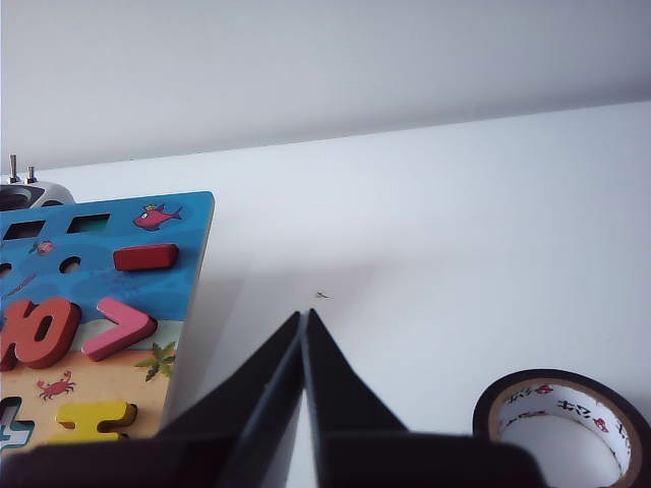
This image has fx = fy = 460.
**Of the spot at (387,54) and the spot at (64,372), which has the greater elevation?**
spot at (387,54)

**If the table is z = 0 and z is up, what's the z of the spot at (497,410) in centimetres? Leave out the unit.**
1.8

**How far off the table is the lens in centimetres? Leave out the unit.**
18.6

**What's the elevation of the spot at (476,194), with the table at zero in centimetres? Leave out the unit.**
0.0

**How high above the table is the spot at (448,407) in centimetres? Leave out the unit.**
0.0

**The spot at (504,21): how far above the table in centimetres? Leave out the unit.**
9.7

